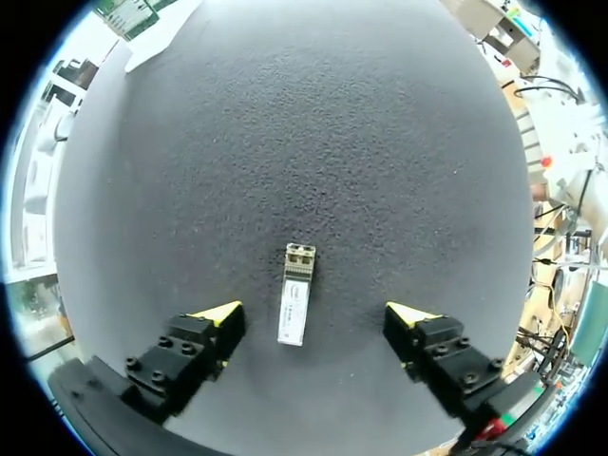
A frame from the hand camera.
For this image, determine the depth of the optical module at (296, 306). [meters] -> Roughly 0.094 meters from the viewpoint.
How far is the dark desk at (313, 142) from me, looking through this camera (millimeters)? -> It's about 103 millimeters away.
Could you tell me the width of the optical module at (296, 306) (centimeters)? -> Best guess: 1.3 centimeters.
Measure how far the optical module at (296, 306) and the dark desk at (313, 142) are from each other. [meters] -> My estimate is 0.087 meters.
